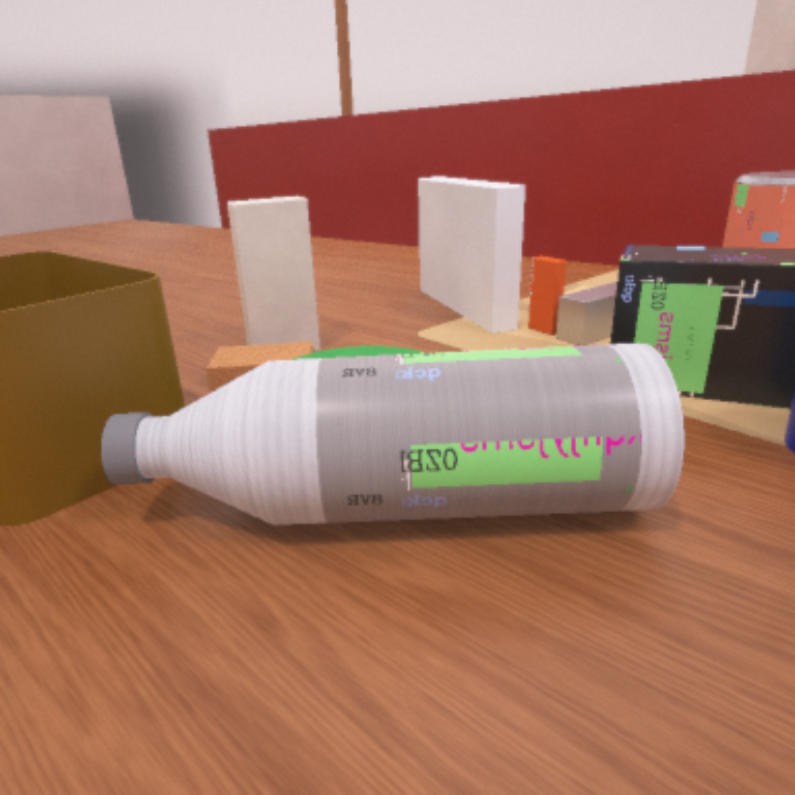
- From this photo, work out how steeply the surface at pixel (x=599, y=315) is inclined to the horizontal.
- around 90°
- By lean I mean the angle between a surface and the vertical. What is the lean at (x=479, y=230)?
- around 0°
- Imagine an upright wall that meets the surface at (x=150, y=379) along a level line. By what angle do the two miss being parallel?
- around 0°
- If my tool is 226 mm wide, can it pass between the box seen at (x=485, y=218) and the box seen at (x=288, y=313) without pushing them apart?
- no
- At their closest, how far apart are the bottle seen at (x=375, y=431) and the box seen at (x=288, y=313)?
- around 171 mm
